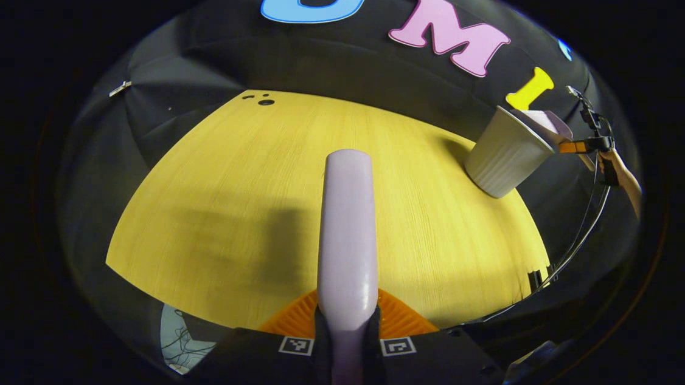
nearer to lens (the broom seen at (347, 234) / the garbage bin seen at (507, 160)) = the broom
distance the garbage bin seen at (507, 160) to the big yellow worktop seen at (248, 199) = 59.1 cm
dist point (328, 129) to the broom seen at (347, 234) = 42.3 cm
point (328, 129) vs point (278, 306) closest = point (278, 306)
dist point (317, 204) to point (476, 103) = 68.9 cm
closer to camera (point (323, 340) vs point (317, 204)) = point (323, 340)
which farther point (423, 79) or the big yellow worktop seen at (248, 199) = point (423, 79)
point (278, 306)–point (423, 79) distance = 74.4 cm
